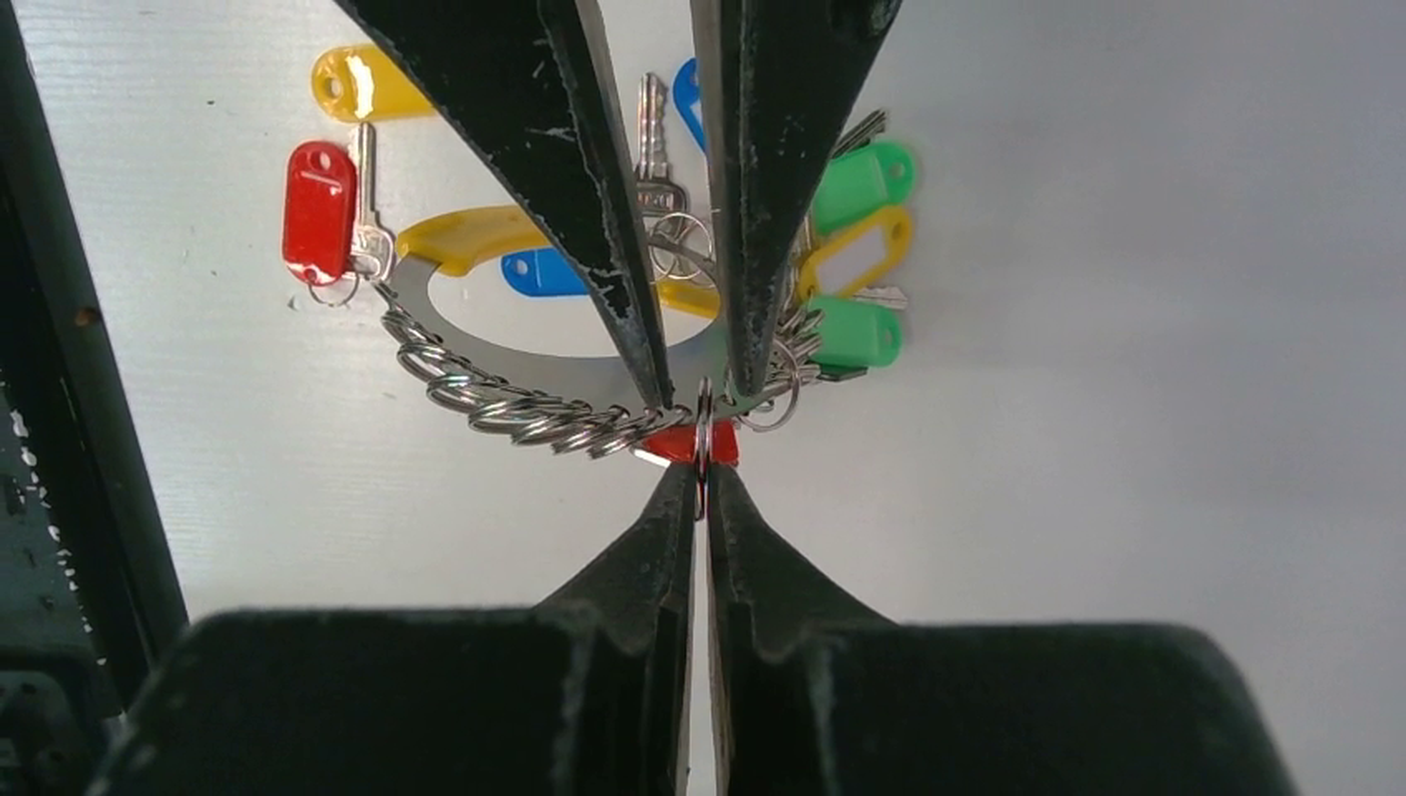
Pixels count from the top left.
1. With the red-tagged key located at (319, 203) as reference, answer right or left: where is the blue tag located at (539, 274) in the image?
right
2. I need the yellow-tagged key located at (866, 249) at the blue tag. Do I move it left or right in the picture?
left
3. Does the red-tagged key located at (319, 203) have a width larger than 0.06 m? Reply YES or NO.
NO.
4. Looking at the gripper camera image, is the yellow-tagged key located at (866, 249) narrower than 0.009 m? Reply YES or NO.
NO.
